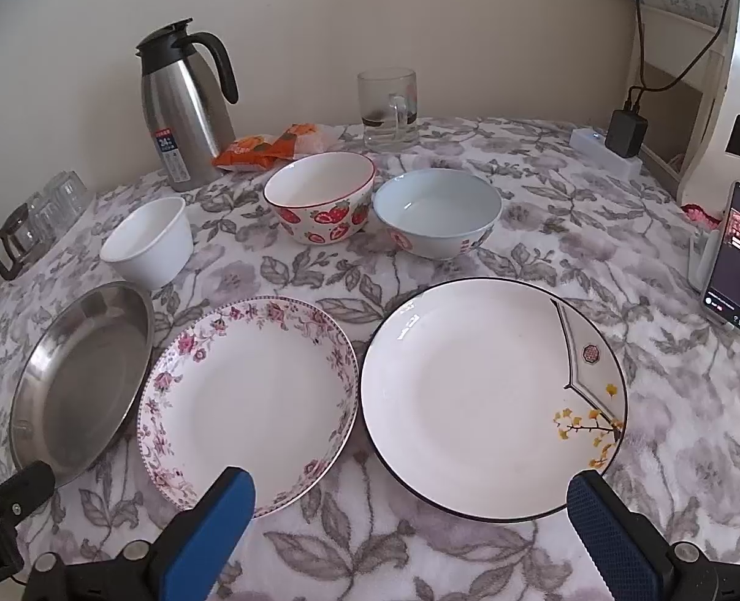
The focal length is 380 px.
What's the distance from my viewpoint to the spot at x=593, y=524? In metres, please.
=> 0.071 m
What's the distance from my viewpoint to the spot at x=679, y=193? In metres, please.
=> 0.387 m
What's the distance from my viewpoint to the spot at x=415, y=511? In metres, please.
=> 0.202 m
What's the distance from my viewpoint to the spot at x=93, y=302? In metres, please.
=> 0.357 m
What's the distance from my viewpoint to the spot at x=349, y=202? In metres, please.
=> 0.338 m
